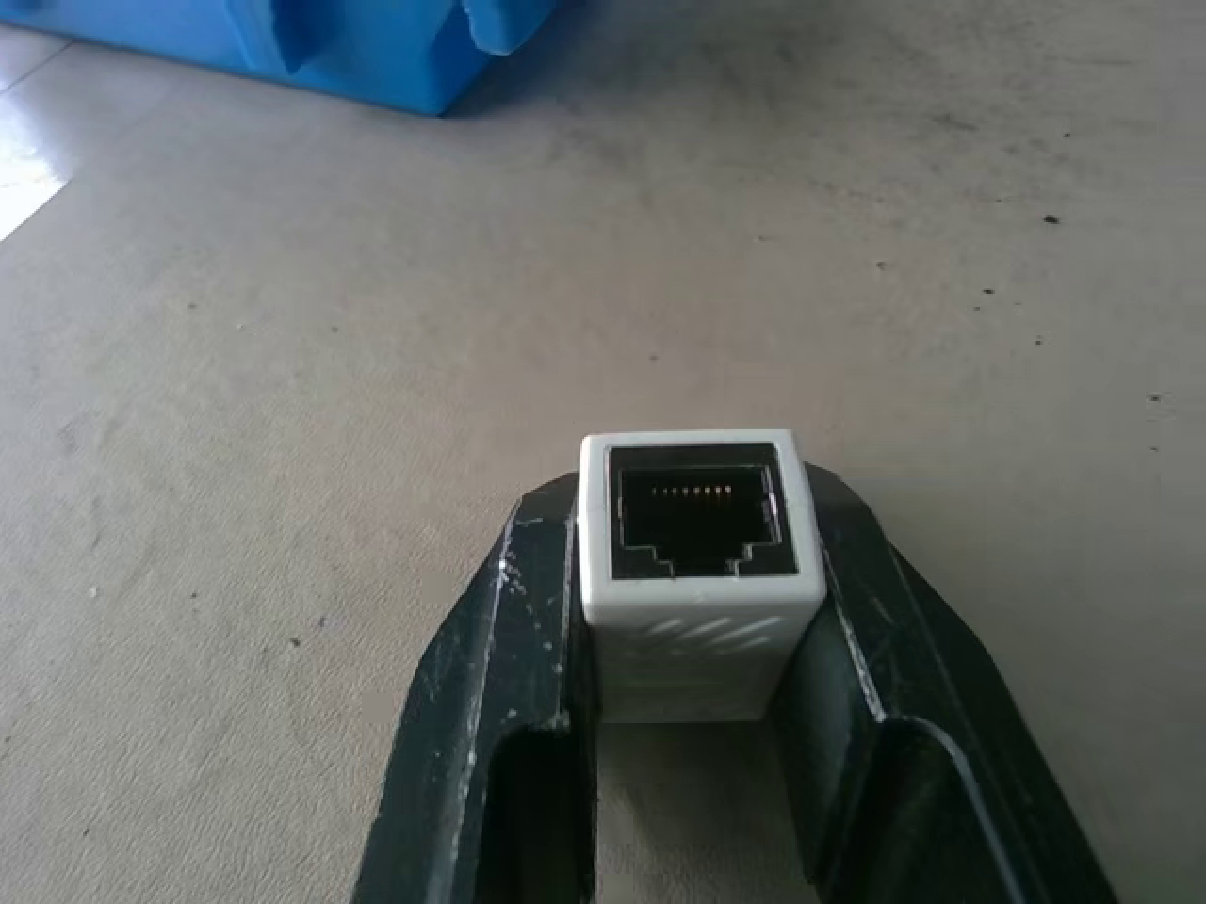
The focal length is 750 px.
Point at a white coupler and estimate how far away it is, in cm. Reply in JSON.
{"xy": [703, 616], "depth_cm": 6.5}
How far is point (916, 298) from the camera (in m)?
0.125
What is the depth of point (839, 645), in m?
0.062
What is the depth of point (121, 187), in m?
0.149
